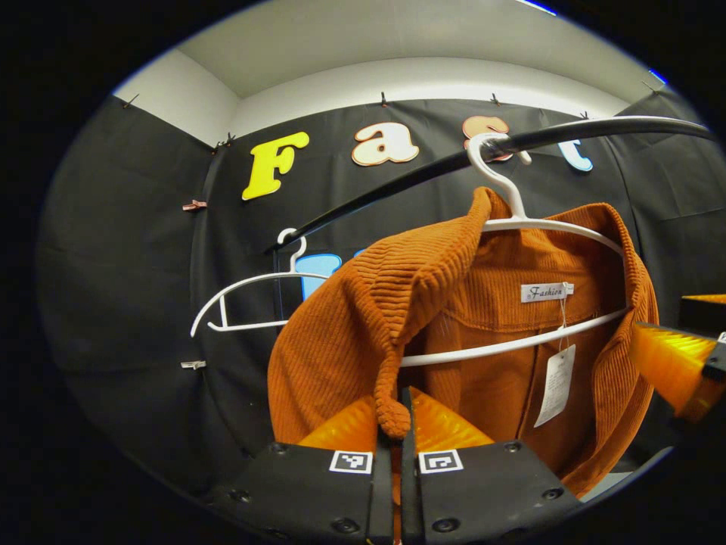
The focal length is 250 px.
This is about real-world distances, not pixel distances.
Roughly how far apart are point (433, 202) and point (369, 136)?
414 millimetres

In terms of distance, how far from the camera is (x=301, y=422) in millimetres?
136

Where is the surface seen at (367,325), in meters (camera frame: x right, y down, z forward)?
(0.002, 0.029, 0.115)

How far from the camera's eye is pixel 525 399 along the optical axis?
0.153 metres

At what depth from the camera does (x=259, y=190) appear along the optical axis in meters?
0.847

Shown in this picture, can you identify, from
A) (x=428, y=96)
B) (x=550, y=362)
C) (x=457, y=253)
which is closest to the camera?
(x=457, y=253)

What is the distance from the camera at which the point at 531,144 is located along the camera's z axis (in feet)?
0.446

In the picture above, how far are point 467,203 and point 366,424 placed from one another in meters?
0.774

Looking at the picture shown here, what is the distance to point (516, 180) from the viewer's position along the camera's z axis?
2.217 feet

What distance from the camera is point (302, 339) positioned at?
0.145 meters

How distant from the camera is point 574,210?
0.495 feet

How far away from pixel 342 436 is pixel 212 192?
1170 millimetres

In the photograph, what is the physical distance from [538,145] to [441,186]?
25.08 inches

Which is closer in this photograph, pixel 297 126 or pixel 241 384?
pixel 241 384

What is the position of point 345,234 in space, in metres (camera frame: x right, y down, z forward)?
(-0.056, -0.139, 0.767)

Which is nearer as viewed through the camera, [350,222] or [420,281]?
[420,281]

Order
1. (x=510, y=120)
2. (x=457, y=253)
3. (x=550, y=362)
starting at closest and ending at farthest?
(x=457, y=253), (x=550, y=362), (x=510, y=120)

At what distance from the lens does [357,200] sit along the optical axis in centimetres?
28.7

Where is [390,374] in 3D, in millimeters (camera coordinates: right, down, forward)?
(12, 54, 103)

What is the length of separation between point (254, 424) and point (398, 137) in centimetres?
142.2

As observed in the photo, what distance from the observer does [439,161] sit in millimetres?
197

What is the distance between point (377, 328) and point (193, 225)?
1.068 meters
